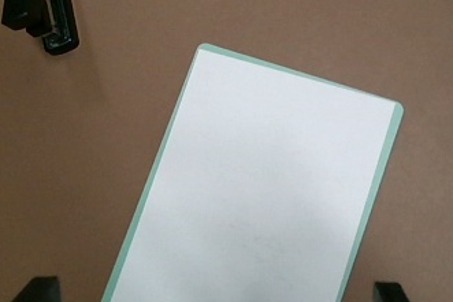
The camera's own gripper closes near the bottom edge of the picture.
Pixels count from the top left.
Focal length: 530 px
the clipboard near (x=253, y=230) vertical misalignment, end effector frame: 4 inches down
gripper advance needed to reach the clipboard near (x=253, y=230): 13 inches
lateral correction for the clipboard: right
